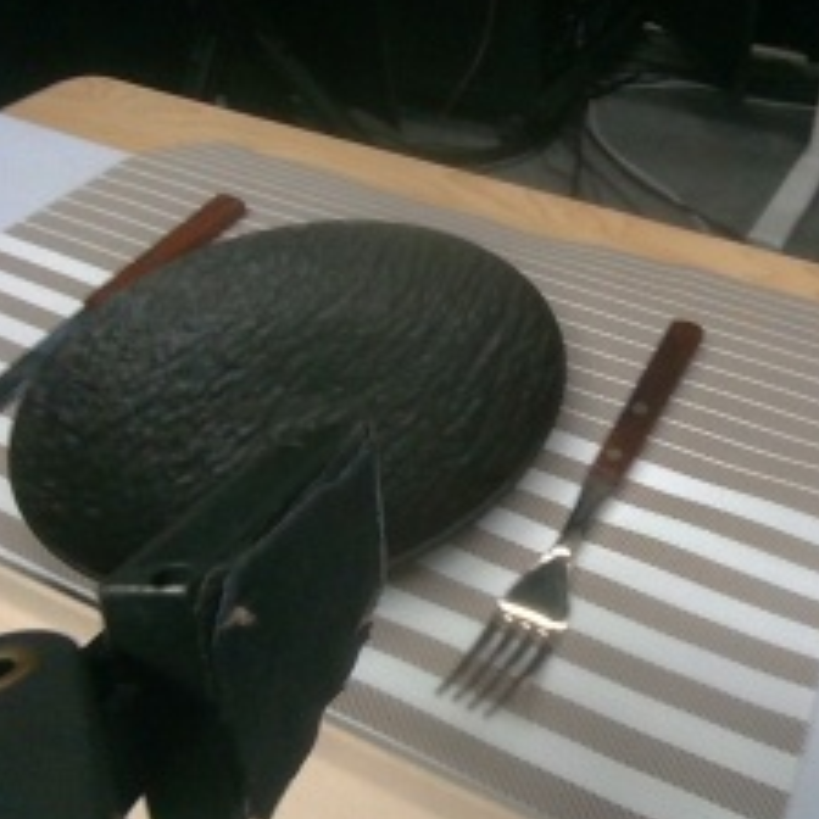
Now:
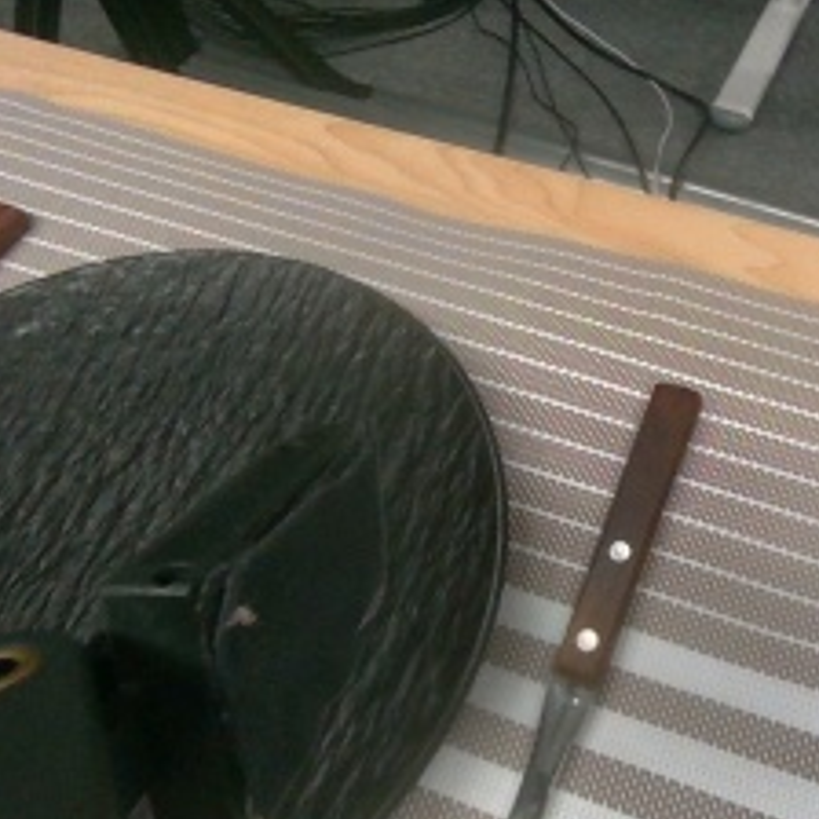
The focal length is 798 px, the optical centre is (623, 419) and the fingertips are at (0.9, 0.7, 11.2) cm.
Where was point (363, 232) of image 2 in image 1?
[470, 233]
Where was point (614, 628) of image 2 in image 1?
[631, 455]
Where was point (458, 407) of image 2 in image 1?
[537, 315]
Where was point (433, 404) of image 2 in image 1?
[519, 313]
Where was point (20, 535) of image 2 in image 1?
[228, 382]
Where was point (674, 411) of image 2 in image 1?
[684, 334]
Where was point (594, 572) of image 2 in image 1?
[621, 421]
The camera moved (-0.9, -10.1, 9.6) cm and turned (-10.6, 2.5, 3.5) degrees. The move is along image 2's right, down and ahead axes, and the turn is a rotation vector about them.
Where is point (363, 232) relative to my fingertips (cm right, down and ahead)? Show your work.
Match in image 1: (470, 233)
Lens distortion: small
With the camera's turn undone = (470, 233) rotated by (10.6, -2.5, -3.5) degrees = (406, 77)
Parallax in y = 77 - 232 = -155 px
Pixels from centre = 77 - 419 = -342 px
Depth = (focal length * move down - pixels from centre * move ahead) / parallax = (798 * (-10.1) - (-342) * 9.6) / (-155) = (-8059.8 - (-3283.2)) / (-155) = -4776.6 / (-155) = 30.8 cm
Right of the camera = (x - centre x) * depth / focal length = (363 - 623) * 30.8 / 798 = -10.0 cm
Down from the camera = (y - centre y) * depth / focal length = (232 - 419) * 30.8 / 798 = -7.2 cm
Offset = (right, down, depth) - fingertips = (-10.0, -7.2, 30.8) - (0.9, 0.7, 11.2) = (-10.9, -7.9, 19.6) cm
Is that point where the fingertips would close? no
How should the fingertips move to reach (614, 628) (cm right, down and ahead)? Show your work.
Match in image 1: (631, 455)
Lens distortion: small
With the camera's turn undone = (631, 455) rotated by (10.6, -2.5, -3.5) degrees = (594, 307)
Parallax in y = 307 - 628 = -321 px
Pixels from centre = 307 - 419 = -112 px
Depth = (focal length * move down - pixels from centre * move ahead) / parallax = (798 * (-10.1) - (-112) * 9.6) / (-321) = (-8059.8 - (-1075.2)) / (-321) = -6984.6 / (-321) = 21.8 cm
Right of the camera = (x - centre x) * depth / focal length = (614 - 623) * 21.8 / 798 = -0.2 cm
Down from the camera = (y - centre y) * depth / focal length = (628 - 419) * 21.8 / 798 = 5.7 cm
Offset = (right, down, depth) - fingertips = (-0.2, 5.7, 21.8) - (0.9, 0.7, 11.2) = (-1.1, 5.0, 10.6) cm
Is that point where the fingertips would close? no
